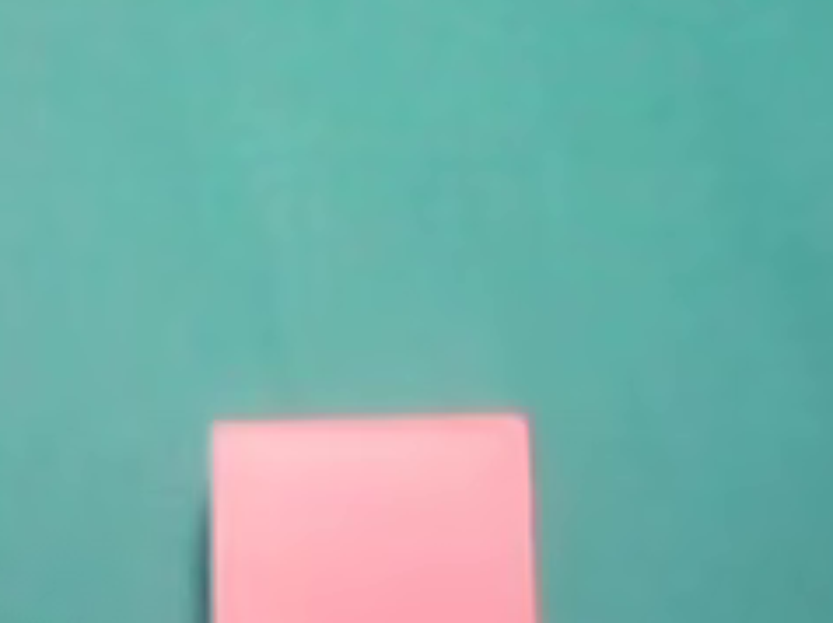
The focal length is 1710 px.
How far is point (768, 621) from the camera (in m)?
0.184
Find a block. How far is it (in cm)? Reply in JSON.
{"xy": [369, 537], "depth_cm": 15.8}
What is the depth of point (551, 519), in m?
0.185
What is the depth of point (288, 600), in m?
0.157
